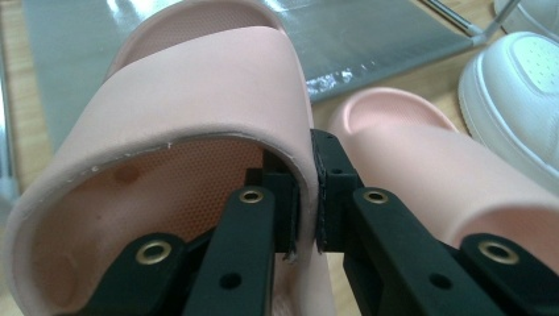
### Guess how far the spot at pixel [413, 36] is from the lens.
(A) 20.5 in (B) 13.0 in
(B) 13.0 in

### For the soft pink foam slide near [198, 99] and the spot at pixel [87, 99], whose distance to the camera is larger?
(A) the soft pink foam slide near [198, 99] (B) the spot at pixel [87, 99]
(B) the spot at pixel [87, 99]

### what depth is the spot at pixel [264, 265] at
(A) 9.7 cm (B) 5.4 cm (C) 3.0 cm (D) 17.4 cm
(B) 5.4 cm

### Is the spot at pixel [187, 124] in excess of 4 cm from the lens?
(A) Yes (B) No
(A) Yes

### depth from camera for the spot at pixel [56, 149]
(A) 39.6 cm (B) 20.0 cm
(B) 20.0 cm

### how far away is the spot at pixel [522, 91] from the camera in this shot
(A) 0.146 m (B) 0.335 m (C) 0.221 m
(C) 0.221 m

